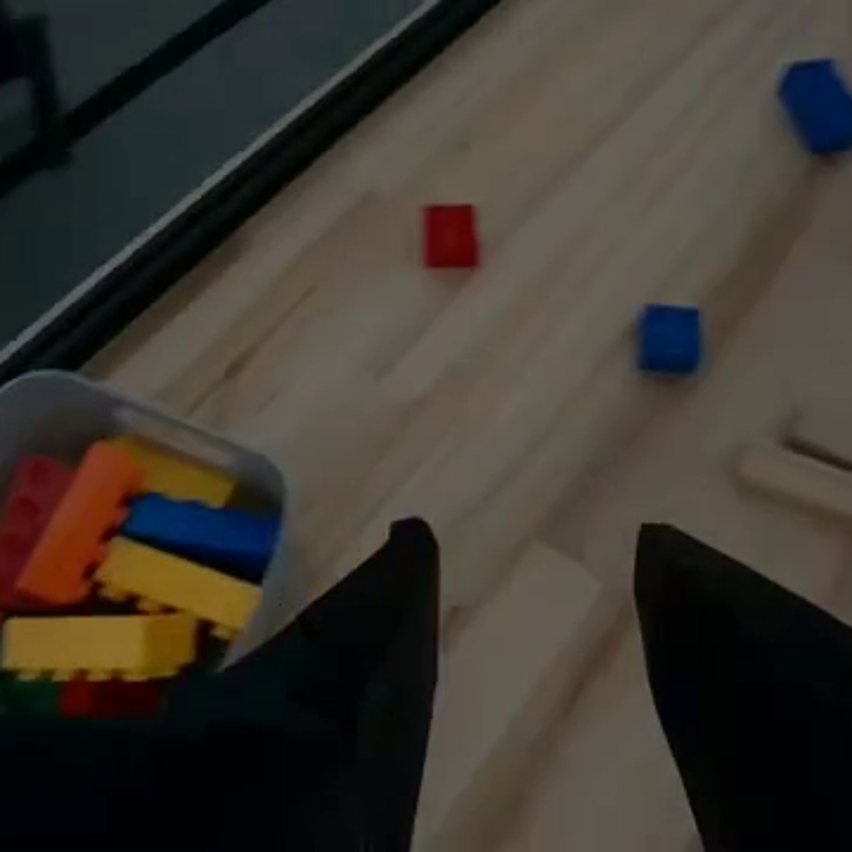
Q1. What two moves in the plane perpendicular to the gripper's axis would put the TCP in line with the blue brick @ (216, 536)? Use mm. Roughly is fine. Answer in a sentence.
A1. Move the gripper 119 millimetres to the left and 94 millimetres down.

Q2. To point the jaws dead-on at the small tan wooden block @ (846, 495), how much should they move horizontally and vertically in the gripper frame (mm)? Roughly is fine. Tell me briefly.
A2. It's 180 millimetres to the right and 110 millimetres down.

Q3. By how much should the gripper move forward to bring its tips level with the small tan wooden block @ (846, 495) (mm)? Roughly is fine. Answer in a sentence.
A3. Counting only the direction the gripper points, the small tan wooden block @ (846, 495) is ahead of the jaw tips by 264 millimetres.

